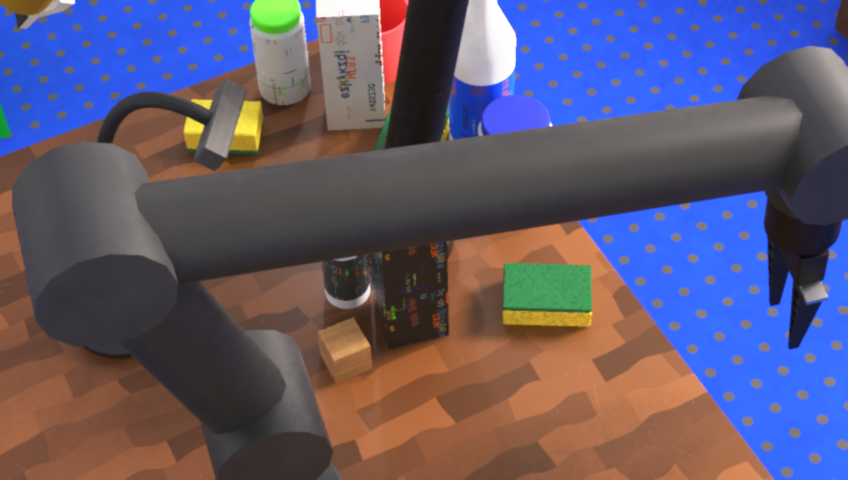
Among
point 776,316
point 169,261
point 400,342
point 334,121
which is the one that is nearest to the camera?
point 169,261

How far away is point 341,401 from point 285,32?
1.528ft

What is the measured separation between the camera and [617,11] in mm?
3331

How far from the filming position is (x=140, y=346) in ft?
4.239

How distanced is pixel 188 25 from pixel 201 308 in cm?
210.7

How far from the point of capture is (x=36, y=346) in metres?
1.781

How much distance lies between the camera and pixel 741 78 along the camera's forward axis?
3201 millimetres

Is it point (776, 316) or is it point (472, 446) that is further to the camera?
point (776, 316)

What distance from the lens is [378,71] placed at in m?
1.900

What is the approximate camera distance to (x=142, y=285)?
1204 mm

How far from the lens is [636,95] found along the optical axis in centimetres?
317.8

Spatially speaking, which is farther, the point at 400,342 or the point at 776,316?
the point at 776,316

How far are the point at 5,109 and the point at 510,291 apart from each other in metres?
1.727

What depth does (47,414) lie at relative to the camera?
5.656ft

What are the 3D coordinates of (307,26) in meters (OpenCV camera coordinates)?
(-0.241, -0.442, 3.324)

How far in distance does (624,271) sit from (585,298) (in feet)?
3.783

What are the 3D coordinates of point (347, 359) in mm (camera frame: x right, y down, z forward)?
(-82, 128, 1716)
